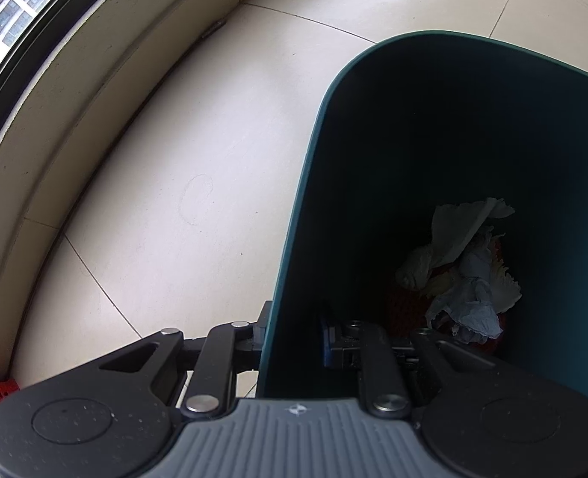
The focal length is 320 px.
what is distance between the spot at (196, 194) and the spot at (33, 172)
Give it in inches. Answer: About 10.7 inches.
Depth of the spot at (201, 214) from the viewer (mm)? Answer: About 431 millimetres.
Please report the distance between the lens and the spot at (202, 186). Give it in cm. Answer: About 43.7 centimetres.
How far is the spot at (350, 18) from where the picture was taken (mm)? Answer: About 436 millimetres.
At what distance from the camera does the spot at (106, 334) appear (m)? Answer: About 0.433 metres.
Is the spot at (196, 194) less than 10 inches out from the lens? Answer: No.
